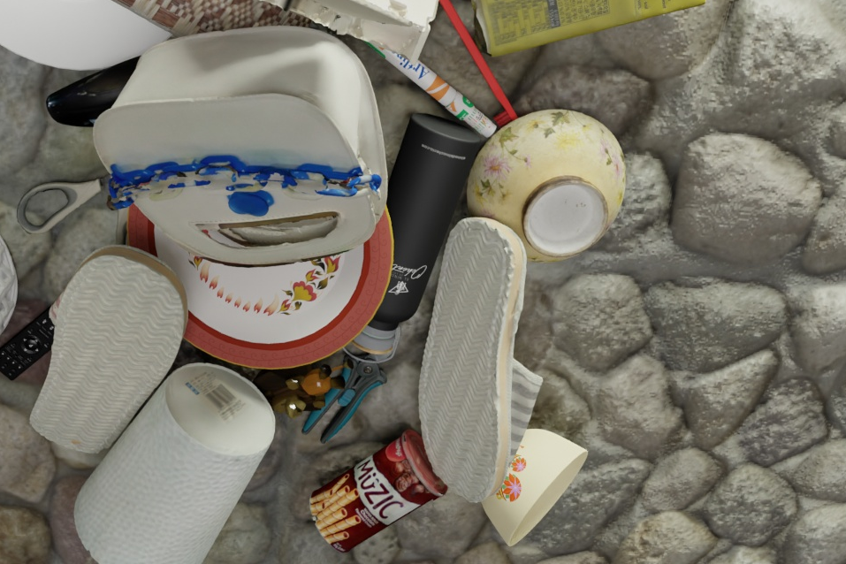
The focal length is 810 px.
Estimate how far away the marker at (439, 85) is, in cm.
66.6
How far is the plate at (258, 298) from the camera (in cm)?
68.9
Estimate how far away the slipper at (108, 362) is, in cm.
71.6
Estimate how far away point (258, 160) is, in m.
0.542
